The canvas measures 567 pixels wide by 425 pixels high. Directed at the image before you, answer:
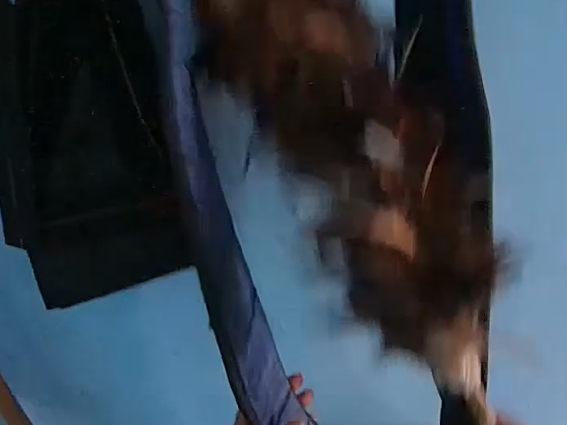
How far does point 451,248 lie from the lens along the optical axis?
26.7 centimetres

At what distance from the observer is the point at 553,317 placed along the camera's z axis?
1.829 feet

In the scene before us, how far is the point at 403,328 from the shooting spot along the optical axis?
268mm

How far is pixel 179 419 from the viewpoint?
637mm

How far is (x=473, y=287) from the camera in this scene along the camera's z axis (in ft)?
0.881

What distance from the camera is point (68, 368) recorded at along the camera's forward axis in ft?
1.968

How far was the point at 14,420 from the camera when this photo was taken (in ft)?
1.663

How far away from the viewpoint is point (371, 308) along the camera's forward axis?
27.7 cm

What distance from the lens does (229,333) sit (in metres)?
0.345
